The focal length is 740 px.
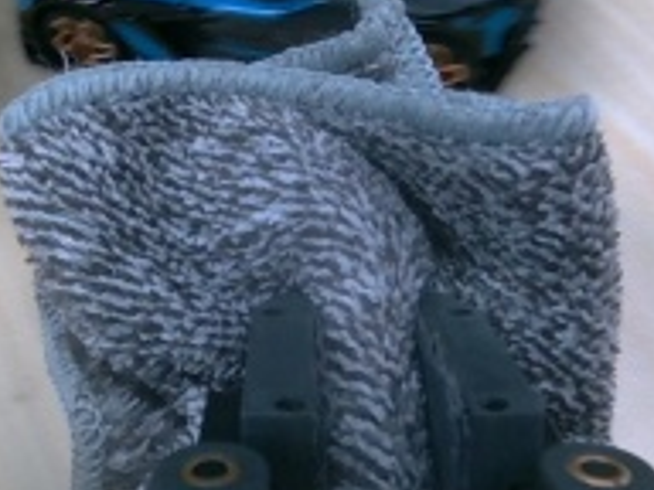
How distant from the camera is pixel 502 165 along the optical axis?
0.088 m

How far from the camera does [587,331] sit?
93 mm

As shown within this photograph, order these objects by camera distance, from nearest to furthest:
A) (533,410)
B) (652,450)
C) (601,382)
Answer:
(533,410) → (601,382) → (652,450)

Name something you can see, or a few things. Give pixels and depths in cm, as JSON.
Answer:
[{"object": "grey cloth", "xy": [226, 226], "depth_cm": 8.8}]

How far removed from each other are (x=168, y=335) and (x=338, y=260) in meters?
0.022

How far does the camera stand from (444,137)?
8.8 centimetres

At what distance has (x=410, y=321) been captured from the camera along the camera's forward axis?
0.087 meters

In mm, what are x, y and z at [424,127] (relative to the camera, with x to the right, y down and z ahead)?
(11, -14, 89)

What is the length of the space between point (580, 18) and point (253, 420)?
0.515 feet

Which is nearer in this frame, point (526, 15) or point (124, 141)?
point (124, 141)

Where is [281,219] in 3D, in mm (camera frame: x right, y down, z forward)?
(-5, -3, 88)

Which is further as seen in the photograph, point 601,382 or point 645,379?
point 645,379

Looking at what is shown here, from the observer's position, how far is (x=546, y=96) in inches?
7.01

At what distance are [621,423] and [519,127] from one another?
0.075m

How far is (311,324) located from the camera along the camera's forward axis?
0.081m

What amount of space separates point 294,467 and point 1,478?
0.104m

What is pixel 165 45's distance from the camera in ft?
0.613

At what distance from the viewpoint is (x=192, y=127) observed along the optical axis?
9.0cm
